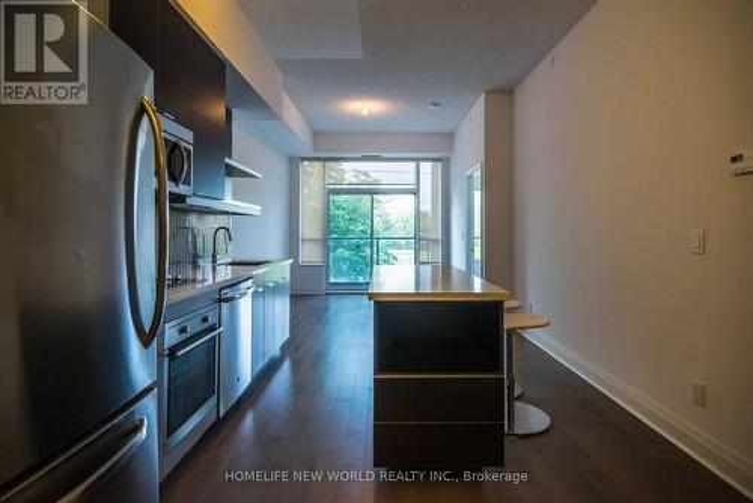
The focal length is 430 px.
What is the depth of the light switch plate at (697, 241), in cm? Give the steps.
Endpoints: (698, 229), (698, 254)
Real size ≈ 13.8 cm
Apparent size = 254 - 229 = 25 px
Depth = focal length · real size / apparent size = 430 · 13.8 / 25 = 237.4 cm
